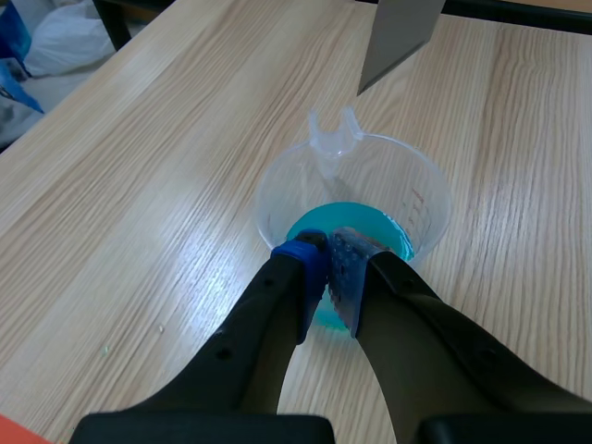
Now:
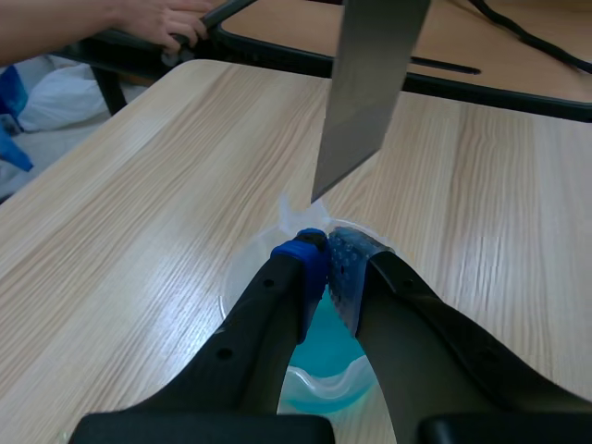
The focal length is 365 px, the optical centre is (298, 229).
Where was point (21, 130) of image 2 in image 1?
[28, 76]
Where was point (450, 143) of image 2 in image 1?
[485, 67]
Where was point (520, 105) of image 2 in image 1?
[564, 25]
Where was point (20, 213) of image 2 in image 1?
[41, 143]
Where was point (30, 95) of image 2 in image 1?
[33, 37]
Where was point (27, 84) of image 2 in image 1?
[28, 25]
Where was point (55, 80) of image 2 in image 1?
[57, 19]
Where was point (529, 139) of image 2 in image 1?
[573, 61]
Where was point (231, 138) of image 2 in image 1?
[250, 65]
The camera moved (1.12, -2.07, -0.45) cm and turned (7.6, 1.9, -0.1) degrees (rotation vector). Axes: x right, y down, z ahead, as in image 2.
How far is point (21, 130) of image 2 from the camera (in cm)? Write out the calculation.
Match in image 1: (28, 76)
Lens distortion: small
Without the rotation = (28, 76) rotated by (-7.6, -1.9, 0.1) degrees = (22, 127)
Parallax in y = 127 − 130 = -3 px, too small to triangulate
Depth ≈ 165.9 cm
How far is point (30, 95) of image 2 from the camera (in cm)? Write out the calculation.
Match in image 1: (33, 37)
Lens distortion: small
Without the rotation = (33, 37) rotated by (-7.6, -1.9, 0.1) degrees = (31, 91)
Parallax in y = 91 − 95 = -4 px, too small to triangulate
Depth ≈ 162.3 cm
